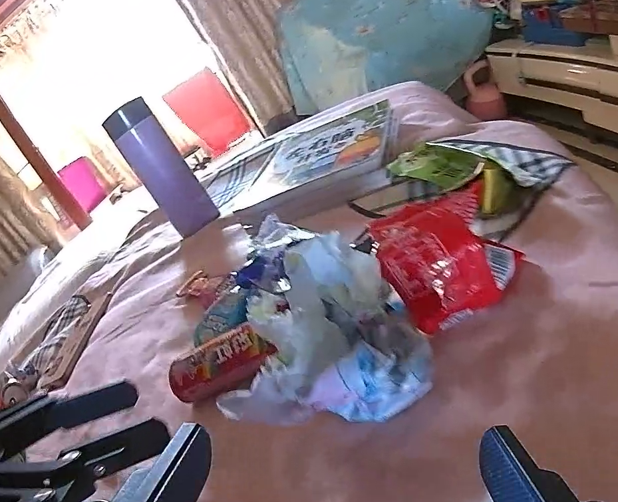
If I'm looking through this camera, how far away is the spot at (585, 146)? -> The distance between the lens and the spot at (585, 146) is 1074 mm.
How far is the wad at pixel (334, 342) away from the spot at (585, 146)? -> The 3D distance between the wad at pixel (334, 342) and the spot at (585, 146) comes to 1326 mm.
Who's farther from the camera here, the tube at pixel (221, 362) or the red packet at pixel (440, 268)? -> Ranking the tube at pixel (221, 362) and the red packet at pixel (440, 268) by depth, the farther comes out as the tube.
distance from camera to the spot at (310, 190)? -> The estimated depth of the spot at (310, 190) from the camera is 378 mm.
Tell me how much more distant the spot at (100, 233) is than the spot at (122, 391). -> Taking the spot at (122, 391) as the reference, the spot at (100, 233) is farther away by 1576 mm.
Depth difference? the spot at (293, 40) vs. the spot at (243, 411). -> Taking the spot at (243, 411) as the reference, the spot at (293, 40) is farther away by 1817 mm.
